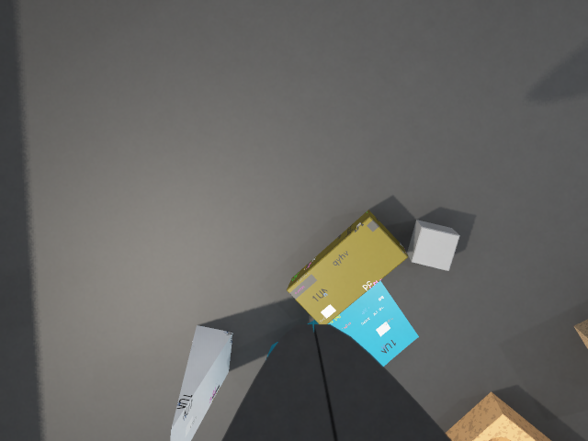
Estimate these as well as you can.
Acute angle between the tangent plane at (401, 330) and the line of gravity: 66 deg
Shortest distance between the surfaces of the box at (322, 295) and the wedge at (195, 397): 3 inches
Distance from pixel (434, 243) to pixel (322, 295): 4 inches
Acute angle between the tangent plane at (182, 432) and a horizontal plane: 90 deg
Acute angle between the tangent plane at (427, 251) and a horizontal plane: 0 deg
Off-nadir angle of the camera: 14 deg
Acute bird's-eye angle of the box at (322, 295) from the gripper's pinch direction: 44 deg
